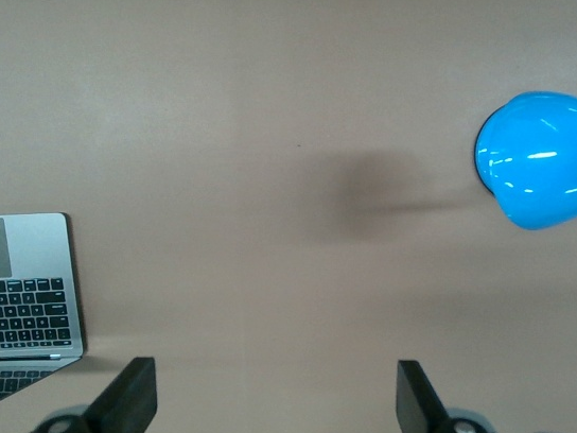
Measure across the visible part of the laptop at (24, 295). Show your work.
Actual size ≈ 25.6 cm
Endpoints: (24, 214), (24, 386)
Size in pixels = 386 - 214 = 172 px
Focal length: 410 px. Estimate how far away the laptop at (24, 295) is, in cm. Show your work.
Distance = focal length × actual size / size in pixels = 410 × 25.6 / 172 = 61.0 cm
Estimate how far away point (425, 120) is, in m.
0.553
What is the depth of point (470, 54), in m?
0.541
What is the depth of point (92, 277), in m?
0.581
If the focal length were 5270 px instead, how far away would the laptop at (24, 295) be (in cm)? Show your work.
Distance = focal length × actual size / size in pixels = 5270 × 25.6 / 172 = 784.4 cm
